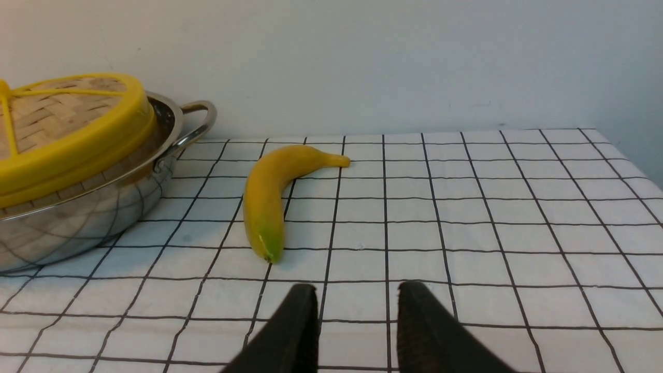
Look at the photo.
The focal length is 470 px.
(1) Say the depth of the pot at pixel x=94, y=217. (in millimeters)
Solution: around 380 mm
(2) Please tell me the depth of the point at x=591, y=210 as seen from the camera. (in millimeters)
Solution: around 427 mm
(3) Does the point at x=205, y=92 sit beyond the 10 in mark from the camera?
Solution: yes
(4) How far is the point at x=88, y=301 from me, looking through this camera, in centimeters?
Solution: around 37.1 cm
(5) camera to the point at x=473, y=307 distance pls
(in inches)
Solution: around 13.3 in
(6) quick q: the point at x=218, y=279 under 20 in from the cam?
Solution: yes
